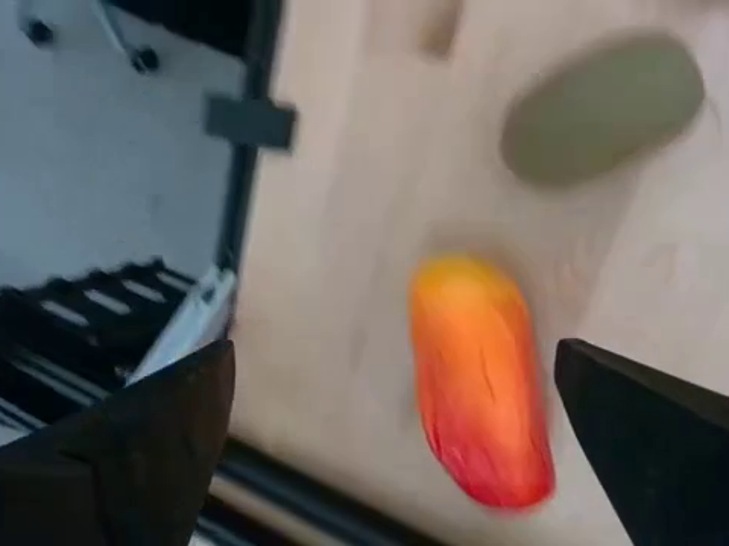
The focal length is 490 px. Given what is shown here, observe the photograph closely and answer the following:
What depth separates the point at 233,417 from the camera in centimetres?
31.6

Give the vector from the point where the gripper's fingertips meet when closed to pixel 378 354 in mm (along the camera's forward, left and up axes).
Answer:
(158, -1, -25)

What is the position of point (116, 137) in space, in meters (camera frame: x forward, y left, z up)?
(1.269, 0.658, 0.360)

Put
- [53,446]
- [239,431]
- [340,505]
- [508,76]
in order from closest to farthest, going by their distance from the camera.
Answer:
[53,446] < [508,76] < [340,505] < [239,431]

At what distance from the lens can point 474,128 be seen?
228 mm

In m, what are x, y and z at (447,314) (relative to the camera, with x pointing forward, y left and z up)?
(0.202, -0.034, -0.017)

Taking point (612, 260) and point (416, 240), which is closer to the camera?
point (612, 260)

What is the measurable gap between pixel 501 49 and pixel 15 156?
5.424ft

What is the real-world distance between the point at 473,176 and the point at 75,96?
141.9cm

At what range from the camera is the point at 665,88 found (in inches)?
6.78

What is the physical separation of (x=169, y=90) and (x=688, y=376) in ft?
4.11

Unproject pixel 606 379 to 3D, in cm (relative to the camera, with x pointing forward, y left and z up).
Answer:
(9.0, -4.4, -1.9)

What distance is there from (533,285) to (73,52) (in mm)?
1466

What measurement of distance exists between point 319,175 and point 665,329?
0.18 metres

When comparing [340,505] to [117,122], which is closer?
[340,505]

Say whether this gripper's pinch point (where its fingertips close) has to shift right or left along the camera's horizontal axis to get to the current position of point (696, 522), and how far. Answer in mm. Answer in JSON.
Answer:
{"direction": "right", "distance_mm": 41}

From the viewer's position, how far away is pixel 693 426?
2.78 inches

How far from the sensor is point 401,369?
264 millimetres

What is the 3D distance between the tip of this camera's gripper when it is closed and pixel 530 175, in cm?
11.1

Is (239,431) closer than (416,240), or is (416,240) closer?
(416,240)

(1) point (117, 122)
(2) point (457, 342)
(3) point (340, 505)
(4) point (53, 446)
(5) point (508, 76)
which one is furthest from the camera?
(1) point (117, 122)

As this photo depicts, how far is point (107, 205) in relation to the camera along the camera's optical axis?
132.2 centimetres

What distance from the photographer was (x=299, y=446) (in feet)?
0.98

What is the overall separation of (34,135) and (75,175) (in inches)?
7.51

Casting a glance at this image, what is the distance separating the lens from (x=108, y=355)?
0.36m

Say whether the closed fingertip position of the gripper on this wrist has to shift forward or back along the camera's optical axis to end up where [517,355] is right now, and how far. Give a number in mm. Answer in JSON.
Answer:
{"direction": "forward", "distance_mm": 86}

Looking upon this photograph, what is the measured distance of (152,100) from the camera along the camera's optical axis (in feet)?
3.96
